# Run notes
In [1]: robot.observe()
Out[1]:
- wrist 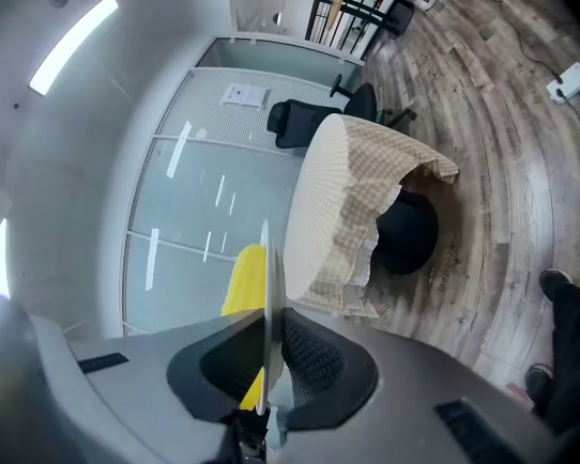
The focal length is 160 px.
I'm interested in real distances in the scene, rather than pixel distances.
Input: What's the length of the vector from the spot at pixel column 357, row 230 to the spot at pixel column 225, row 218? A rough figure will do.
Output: 1.3 m
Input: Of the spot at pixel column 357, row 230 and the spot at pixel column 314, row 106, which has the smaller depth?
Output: the spot at pixel column 357, row 230
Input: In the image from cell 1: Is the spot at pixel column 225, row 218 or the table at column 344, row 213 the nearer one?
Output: the table at column 344, row 213
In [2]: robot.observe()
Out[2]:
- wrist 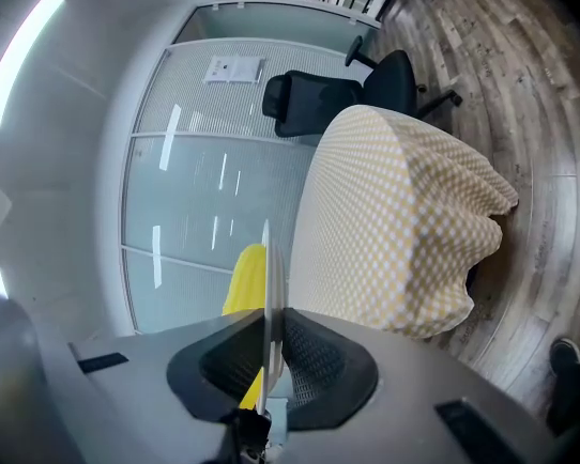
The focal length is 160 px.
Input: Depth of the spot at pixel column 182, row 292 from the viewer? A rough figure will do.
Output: 1.3 m
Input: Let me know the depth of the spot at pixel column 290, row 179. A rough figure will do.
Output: 1.3 m
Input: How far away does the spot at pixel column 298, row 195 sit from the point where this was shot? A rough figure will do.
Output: 1.3 m
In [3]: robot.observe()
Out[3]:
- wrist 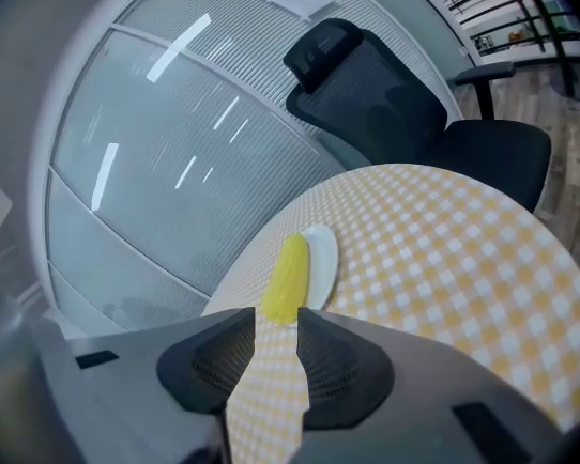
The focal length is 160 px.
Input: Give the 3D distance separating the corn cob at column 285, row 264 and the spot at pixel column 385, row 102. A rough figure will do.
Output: 0.7 m
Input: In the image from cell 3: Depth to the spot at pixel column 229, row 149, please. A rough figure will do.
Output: 0.7 m
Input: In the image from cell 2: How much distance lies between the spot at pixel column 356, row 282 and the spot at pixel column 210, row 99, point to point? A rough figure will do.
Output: 1.7 m
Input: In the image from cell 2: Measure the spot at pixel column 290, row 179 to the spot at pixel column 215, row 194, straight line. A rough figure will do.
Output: 0.6 m
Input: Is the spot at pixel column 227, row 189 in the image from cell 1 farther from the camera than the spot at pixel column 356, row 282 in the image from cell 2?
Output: yes
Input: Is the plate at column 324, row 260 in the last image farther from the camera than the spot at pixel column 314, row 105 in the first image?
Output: no
